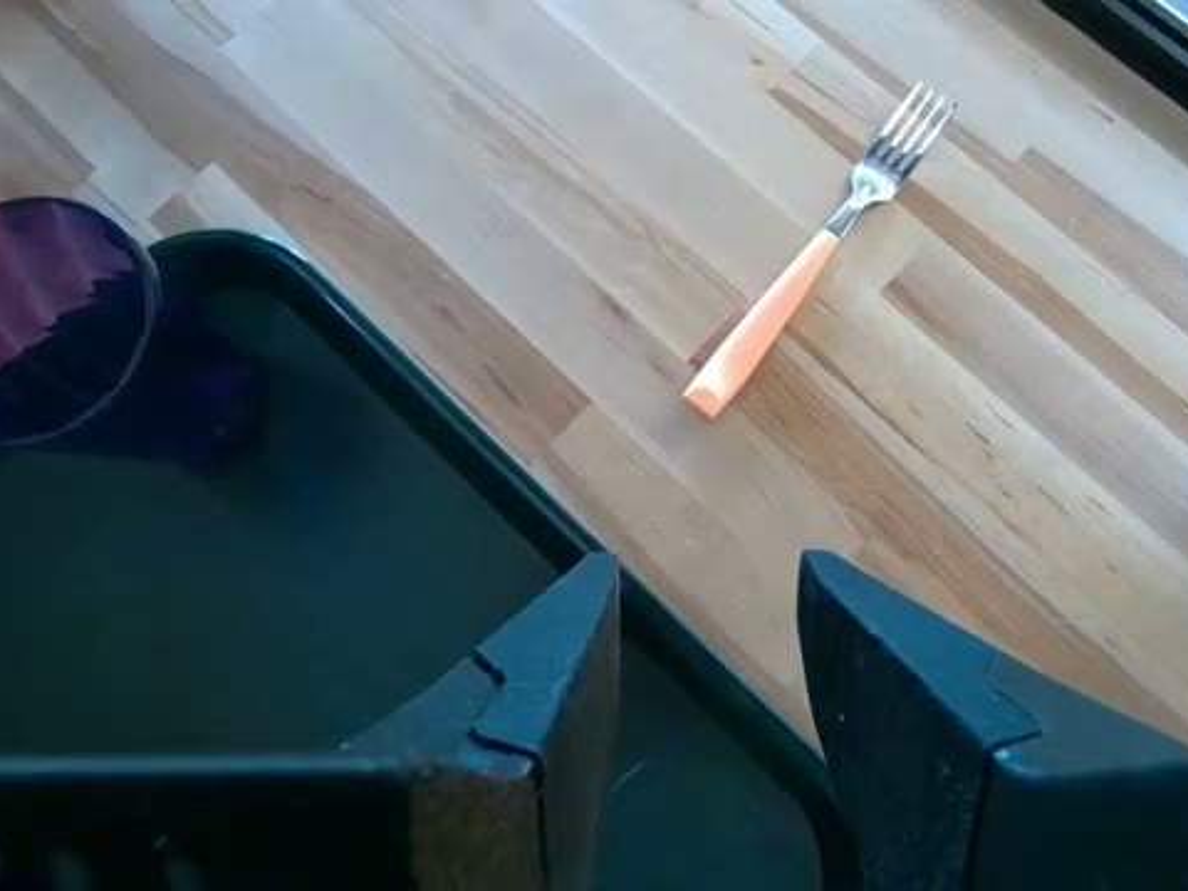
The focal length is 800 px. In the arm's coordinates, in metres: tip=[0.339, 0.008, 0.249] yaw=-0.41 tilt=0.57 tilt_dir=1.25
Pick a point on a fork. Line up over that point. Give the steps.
Fork: pixel (815, 243)
Going straight down, the gripper lands at: (697, 608)
Error right in the image ≈ 0.060 m
Error up in the image ≈ 0.175 m
Image right, in the arm's axes = (cos(yaw), sin(yaw)) = (cos(-0.41), sin(-0.41)) = (0.917, -0.399)
Image up, in the arm's axes = (-sin(yaw), cos(yaw)) = (0.399, 0.917)
Move = error right * image right + error up * image up = 0.060 * (0.917, -0.399) + 0.175 * (0.399, 0.917) = (0.125, 0.137) m
New position = tip + move = (0.339, 0.008) + (0.125, 0.137) = (0.464, 0.145) m
Distance to move = sqrt(0.125^2 + 0.137^2) = 0.185 m
Lined up before the move (within 0.02 m)? 0.185 >= 0.02, so no
